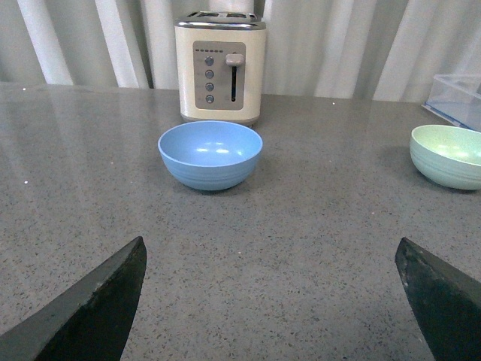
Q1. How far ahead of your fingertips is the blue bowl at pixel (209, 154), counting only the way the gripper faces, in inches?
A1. 12.9 in

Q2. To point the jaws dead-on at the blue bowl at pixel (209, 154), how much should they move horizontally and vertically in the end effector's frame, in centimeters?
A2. 5.4 cm left, 11.3 cm down

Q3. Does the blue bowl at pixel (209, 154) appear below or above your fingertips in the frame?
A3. above

